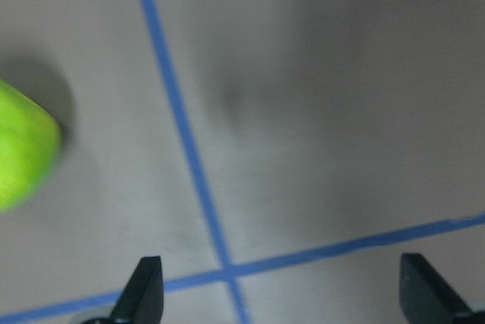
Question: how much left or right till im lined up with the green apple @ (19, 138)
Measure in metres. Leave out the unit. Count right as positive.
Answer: -0.159

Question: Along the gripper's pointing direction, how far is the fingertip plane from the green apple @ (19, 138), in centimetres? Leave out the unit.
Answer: 9.1

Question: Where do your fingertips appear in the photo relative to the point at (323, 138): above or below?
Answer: below

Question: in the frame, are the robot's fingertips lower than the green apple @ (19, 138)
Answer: yes

